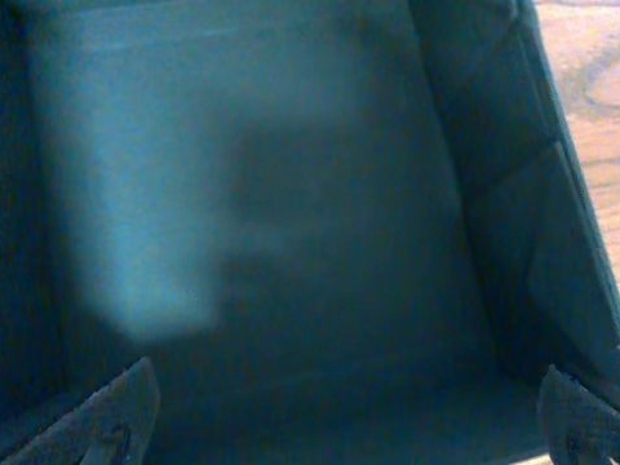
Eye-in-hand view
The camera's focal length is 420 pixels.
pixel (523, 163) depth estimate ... 13.9 centimeters
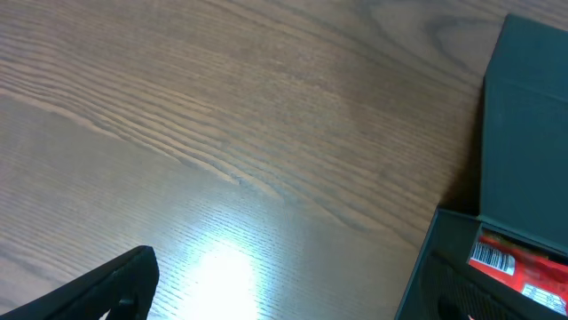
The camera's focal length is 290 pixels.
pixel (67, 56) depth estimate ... 37.2 centimeters
